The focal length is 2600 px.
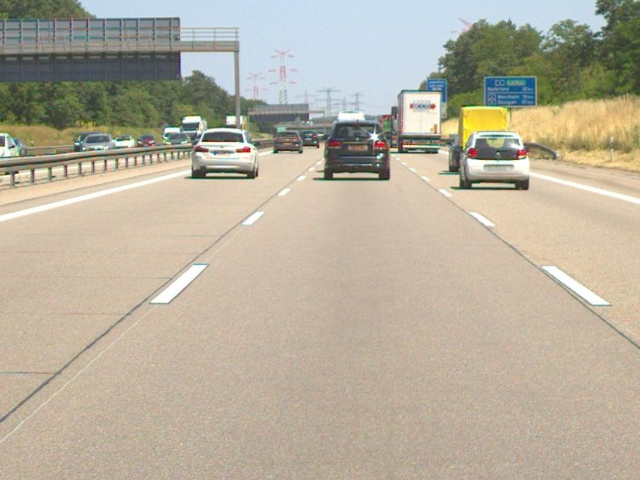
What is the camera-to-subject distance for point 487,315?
20.6 metres

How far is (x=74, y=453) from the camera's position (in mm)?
12143

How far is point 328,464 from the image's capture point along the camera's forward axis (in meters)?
11.7

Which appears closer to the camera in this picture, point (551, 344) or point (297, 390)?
point (297, 390)

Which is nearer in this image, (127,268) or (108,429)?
(108,429)

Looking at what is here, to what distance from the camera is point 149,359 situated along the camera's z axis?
16.8m

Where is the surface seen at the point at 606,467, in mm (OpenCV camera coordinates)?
(1298, 1022, 11779)

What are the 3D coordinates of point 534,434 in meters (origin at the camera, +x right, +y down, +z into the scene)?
(1.05, 0.95, 12.74)

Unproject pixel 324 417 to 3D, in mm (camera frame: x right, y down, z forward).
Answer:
(27, 918, 13581)

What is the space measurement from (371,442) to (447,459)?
727mm

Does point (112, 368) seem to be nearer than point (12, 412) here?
No

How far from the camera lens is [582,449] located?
482 inches

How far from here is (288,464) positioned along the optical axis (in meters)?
11.6

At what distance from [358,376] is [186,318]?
4.61 m

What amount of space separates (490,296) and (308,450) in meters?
10.8

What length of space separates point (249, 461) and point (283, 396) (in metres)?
2.70

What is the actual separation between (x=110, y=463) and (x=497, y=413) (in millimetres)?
2669

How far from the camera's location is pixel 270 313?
20794 millimetres

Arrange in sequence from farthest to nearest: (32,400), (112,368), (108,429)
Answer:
(112,368) → (32,400) → (108,429)

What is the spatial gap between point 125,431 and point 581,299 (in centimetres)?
1016

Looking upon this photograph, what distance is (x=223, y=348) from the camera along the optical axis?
17.7 meters

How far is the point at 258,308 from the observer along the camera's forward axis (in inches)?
832

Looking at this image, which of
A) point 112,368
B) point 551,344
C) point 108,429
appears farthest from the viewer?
point 551,344
